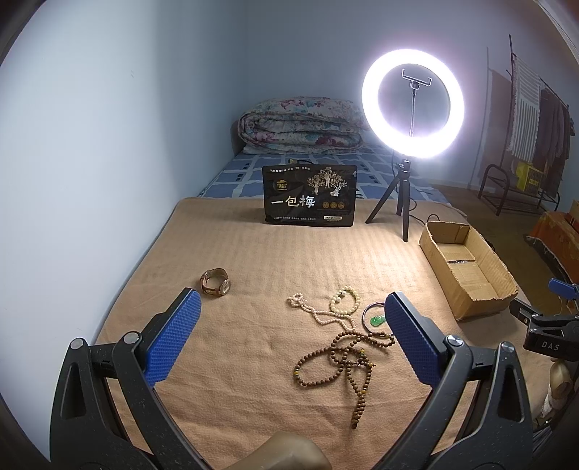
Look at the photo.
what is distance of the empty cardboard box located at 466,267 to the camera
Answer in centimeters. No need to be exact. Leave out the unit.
41
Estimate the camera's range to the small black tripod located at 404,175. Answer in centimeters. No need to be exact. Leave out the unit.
50
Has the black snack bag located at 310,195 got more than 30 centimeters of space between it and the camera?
Yes
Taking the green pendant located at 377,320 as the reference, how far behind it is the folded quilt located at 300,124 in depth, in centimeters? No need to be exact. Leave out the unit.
80
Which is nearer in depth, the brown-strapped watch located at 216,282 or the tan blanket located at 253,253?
brown-strapped watch
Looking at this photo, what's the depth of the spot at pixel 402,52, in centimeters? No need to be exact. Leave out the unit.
32
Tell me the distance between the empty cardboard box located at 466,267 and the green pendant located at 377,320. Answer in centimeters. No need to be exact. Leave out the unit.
30
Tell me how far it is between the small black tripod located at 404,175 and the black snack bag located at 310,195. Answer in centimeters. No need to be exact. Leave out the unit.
25
